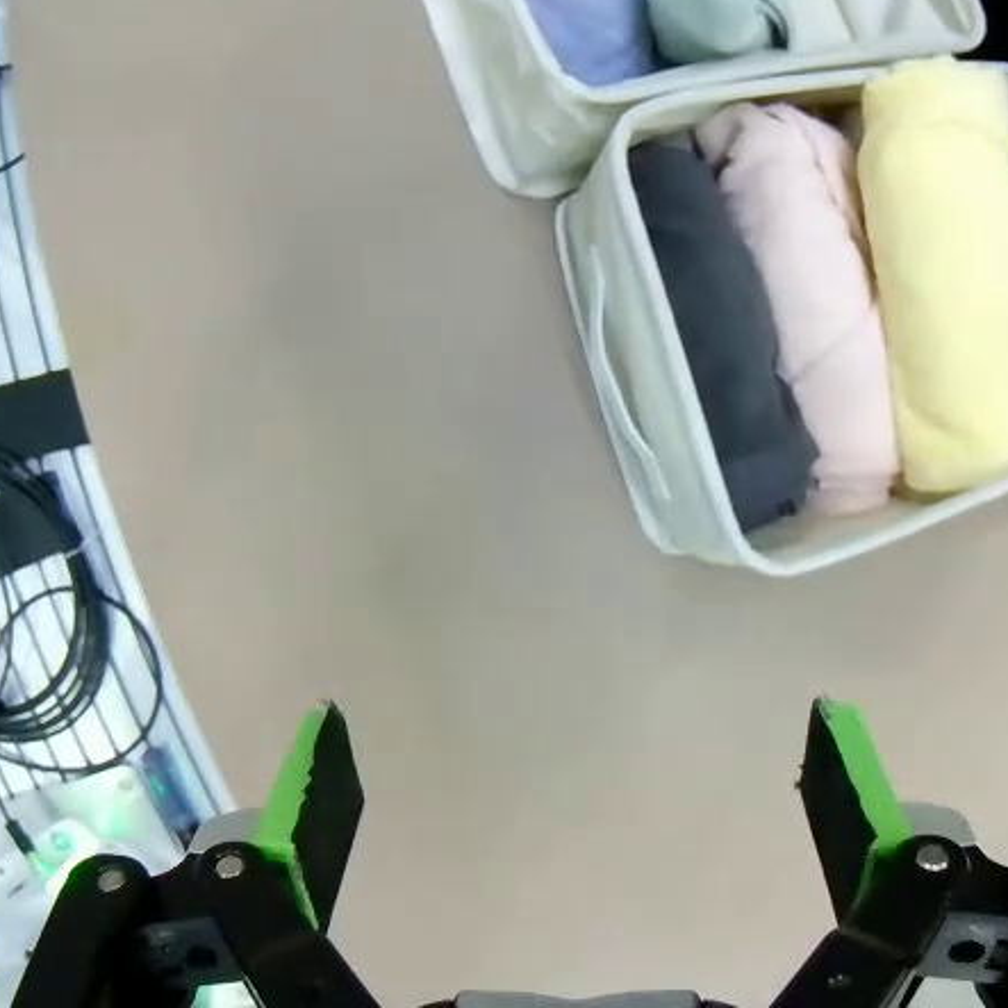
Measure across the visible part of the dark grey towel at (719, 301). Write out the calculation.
True size ≈ 20.2 cm
Edge pixels: (671, 147), (786, 514)
Size in the image = √((786 − 671)² + (514 − 147)²) = 385 px
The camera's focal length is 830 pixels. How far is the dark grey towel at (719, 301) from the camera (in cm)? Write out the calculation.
Depth = focal length × true size / size in the image = 830 × 20.2 / 385 = 43.5 cm
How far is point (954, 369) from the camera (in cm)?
37.9
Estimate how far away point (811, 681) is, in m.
0.508
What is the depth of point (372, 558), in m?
0.449
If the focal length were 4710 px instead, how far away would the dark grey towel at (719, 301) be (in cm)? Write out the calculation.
Depth = focal length × true size / size in the image = 4710 × 20.2 / 385 = 247.1 cm
